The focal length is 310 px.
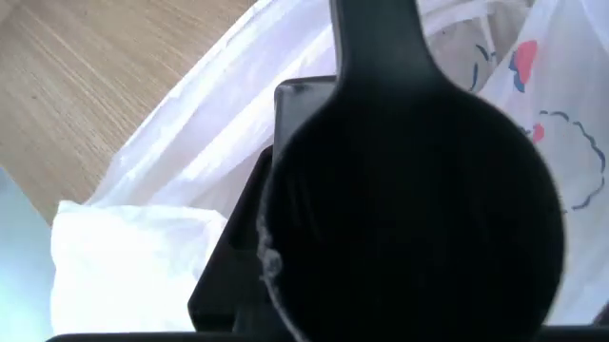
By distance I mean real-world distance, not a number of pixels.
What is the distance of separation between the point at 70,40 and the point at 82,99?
0.080 m

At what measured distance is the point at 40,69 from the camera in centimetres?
32.6

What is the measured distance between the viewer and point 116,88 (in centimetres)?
29.8

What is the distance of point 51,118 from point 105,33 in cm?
10.2

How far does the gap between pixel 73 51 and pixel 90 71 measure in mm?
39

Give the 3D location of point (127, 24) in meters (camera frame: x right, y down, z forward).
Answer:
(-0.181, -0.150, 0.319)

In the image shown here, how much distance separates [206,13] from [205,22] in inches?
0.40

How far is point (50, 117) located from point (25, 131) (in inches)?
1.17

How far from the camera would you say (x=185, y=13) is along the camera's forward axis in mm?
305

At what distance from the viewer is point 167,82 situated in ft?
0.944

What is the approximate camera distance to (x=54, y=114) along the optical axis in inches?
11.99

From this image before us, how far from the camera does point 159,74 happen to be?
293 mm

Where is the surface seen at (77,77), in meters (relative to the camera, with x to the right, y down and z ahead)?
(-0.229, -0.093, 0.312)

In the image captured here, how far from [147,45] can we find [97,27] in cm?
7.3

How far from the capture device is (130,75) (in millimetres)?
299

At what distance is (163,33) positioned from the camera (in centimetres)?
30.5

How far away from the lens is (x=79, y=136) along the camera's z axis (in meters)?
0.291

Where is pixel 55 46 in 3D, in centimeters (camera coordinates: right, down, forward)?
(-26.6, -13.3, 33.1)
